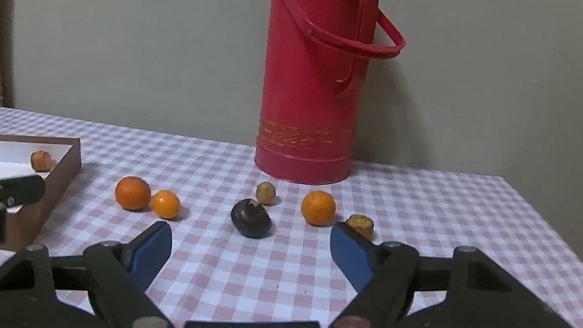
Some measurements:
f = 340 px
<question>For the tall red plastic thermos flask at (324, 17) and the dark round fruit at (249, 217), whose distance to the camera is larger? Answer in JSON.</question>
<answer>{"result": "tall red plastic thermos flask"}</answer>
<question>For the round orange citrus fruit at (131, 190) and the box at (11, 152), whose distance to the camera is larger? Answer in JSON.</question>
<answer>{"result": "box"}</answer>
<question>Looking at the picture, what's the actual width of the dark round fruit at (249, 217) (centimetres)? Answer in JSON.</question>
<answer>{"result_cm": 3.6}</answer>
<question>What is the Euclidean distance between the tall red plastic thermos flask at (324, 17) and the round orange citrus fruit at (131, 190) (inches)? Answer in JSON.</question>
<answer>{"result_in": 12.3}</answer>
